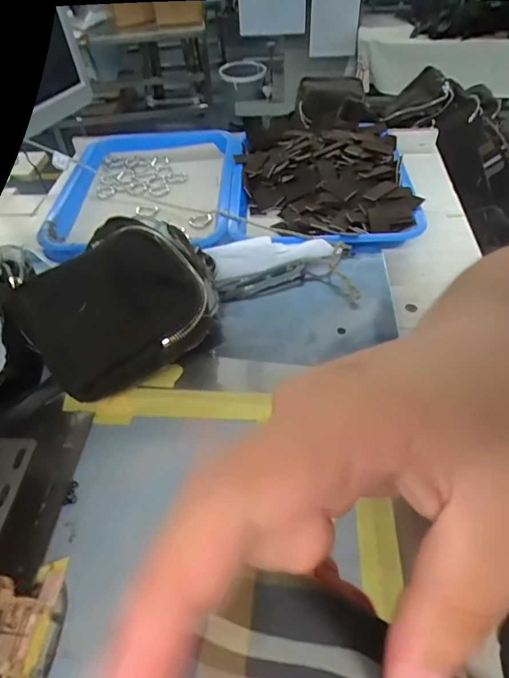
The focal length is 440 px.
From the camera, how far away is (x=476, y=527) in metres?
0.116

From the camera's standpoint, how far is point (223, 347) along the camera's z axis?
42.7cm

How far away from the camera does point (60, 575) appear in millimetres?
281

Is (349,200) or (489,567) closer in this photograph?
(489,567)

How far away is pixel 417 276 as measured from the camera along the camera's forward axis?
480mm

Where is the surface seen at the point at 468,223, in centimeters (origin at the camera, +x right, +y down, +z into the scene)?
(26.1, -14.2, 54.3)

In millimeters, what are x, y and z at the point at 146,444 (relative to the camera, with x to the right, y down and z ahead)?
(-81, 79, 333)

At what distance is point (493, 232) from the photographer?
1.776 feet

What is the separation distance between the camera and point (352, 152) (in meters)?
0.585

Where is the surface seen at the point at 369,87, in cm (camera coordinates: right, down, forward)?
(52.5, -115.1, 203.2)

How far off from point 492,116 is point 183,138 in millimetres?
474

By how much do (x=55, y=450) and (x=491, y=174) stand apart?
2.153ft

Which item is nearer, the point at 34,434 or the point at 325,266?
the point at 34,434

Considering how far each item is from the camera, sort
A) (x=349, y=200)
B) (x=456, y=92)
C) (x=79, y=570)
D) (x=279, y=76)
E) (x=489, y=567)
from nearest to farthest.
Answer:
(x=489, y=567) → (x=79, y=570) → (x=349, y=200) → (x=456, y=92) → (x=279, y=76)

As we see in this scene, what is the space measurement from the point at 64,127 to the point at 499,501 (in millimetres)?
2511

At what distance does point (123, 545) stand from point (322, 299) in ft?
0.903

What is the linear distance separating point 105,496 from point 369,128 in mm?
587

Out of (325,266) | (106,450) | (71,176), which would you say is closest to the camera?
(106,450)

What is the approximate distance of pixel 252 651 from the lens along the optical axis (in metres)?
0.116

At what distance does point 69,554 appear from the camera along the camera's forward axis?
290 millimetres

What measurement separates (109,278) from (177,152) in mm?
374

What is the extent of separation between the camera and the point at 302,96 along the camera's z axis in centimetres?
75.6
